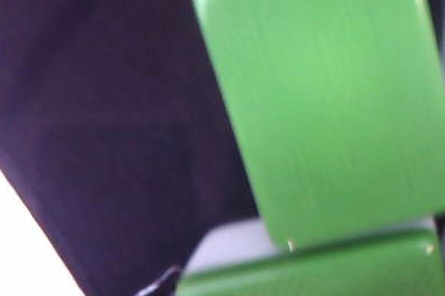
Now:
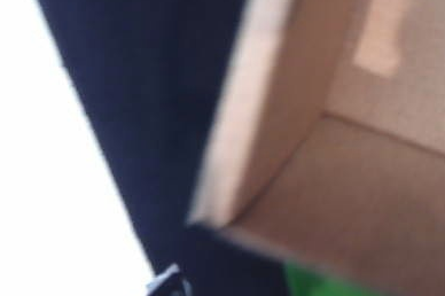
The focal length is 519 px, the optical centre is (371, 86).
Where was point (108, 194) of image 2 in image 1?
out of view
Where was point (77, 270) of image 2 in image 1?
out of view
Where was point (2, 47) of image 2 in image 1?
out of view
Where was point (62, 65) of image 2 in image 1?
out of view
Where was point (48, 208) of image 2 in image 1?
out of view
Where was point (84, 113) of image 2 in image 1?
out of view
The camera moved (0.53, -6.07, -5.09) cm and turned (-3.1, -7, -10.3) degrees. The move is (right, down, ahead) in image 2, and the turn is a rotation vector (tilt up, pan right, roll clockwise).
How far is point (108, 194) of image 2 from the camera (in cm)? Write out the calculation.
Match in image 1: out of view, so can't triangulate
Estimated depth ≈ 15.9 cm
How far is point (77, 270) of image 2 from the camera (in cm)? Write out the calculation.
Match in image 1: out of view, so can't triangulate
Estimated depth ≈ 16.7 cm
